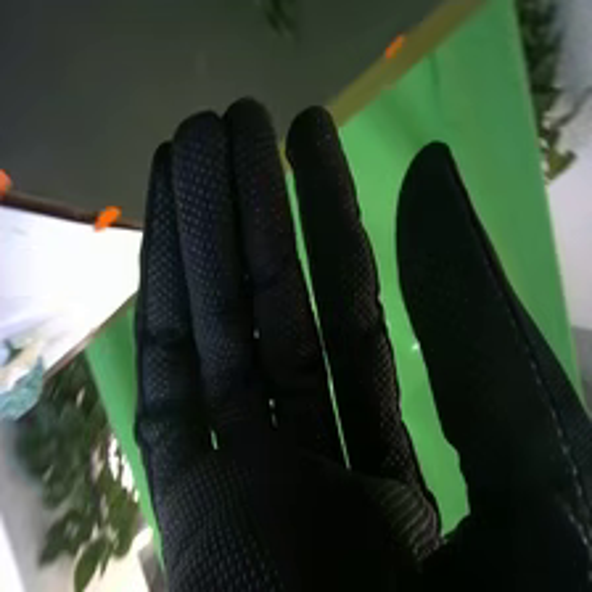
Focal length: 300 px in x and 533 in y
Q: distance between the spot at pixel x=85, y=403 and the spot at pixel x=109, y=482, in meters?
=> about 0.453 m
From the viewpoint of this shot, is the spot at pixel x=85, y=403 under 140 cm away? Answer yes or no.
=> no
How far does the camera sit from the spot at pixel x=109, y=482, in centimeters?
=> about 266.8 cm
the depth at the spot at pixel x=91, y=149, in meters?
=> about 0.153 m
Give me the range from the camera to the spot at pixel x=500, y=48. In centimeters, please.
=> about 118.4 cm
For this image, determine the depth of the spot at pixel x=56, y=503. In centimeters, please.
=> about 244.9 cm
